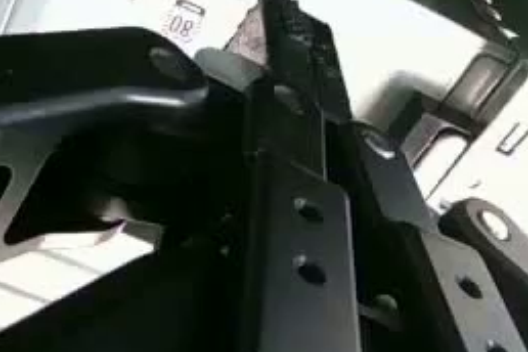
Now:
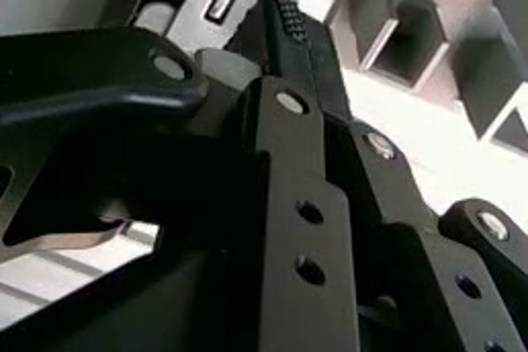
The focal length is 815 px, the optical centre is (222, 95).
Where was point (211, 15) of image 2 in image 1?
[501, 148]
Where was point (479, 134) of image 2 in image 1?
out of view
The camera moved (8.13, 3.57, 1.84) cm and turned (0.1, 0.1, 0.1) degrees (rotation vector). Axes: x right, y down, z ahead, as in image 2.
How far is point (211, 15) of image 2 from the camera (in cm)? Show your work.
Same point in image 1: (501, 148)
Lens distortion: small
With the camera's turn undone = (501, 148) rotated by (-0.1, -0.1, -0.1) degrees = (500, 149)
Disparity in x = 500 - 211 = 289 px
Pixels from centre = 500 - 222 = 278 px
Depth = (focal length · move right - pixels from centre · move ahead) / disparity = (815 · 8.13 - 278 · 1.84) / 289 = (6625.95 - 511.52) / 289 = 6114.43 / 289 = 21.2 cm
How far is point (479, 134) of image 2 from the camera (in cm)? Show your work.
Same point in image 1: out of view, so can't triangulate
Depth by eye ≈ 37.7 cm
